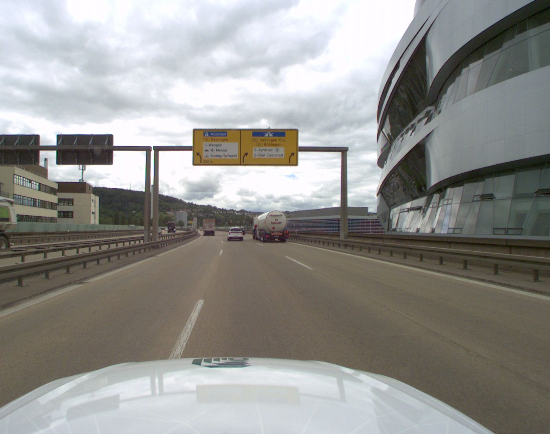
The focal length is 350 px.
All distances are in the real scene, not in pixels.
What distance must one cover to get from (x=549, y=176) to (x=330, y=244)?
22.3 m

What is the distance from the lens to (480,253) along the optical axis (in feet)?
37.8

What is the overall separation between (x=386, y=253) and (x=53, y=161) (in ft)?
79.4

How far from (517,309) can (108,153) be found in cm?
2653

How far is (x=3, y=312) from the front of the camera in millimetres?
5748

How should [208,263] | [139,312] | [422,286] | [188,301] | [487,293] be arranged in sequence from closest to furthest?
[139,312] < [188,301] < [487,293] < [422,286] < [208,263]

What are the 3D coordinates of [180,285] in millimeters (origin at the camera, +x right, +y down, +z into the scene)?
(-2584, 1821, 8999)

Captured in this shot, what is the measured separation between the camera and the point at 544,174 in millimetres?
36820

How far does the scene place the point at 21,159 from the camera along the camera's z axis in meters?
24.8

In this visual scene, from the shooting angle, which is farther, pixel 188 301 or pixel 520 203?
pixel 520 203

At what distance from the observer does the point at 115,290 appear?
8.05 metres

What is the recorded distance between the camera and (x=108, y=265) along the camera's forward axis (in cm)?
1304

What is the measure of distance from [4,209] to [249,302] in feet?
56.6

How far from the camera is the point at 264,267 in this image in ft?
43.2

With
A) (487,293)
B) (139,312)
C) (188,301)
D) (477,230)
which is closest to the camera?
(139,312)

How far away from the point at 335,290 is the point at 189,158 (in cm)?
2001

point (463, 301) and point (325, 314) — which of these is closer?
point (325, 314)

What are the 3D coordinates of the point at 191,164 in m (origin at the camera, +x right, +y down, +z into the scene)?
(-6.49, -3.89, 25.62)

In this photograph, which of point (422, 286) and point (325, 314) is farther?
point (422, 286)

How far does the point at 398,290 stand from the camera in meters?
8.72

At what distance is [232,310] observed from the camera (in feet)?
20.5

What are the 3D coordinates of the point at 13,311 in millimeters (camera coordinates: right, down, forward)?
(-5014, 1796, 5852)

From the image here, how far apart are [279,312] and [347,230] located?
71.5ft
